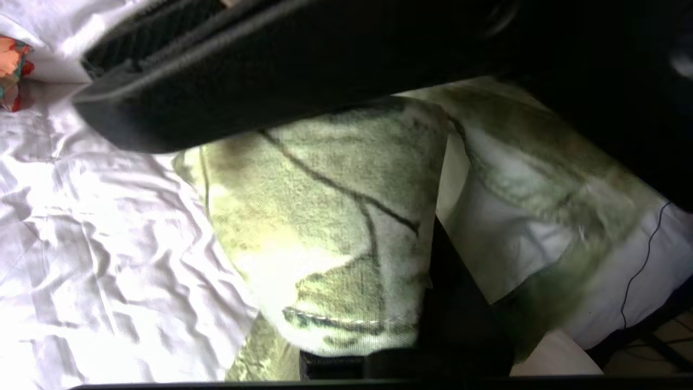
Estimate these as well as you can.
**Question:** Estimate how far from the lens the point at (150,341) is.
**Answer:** 401 mm.

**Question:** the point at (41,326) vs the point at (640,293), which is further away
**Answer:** The point at (640,293).

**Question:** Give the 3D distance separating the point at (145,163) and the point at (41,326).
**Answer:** 300 mm.

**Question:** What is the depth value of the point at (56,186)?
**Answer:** 523 mm.

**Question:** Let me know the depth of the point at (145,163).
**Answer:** 602 mm.

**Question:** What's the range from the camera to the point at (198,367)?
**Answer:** 395 mm.

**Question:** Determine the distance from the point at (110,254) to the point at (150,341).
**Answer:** 146 mm.

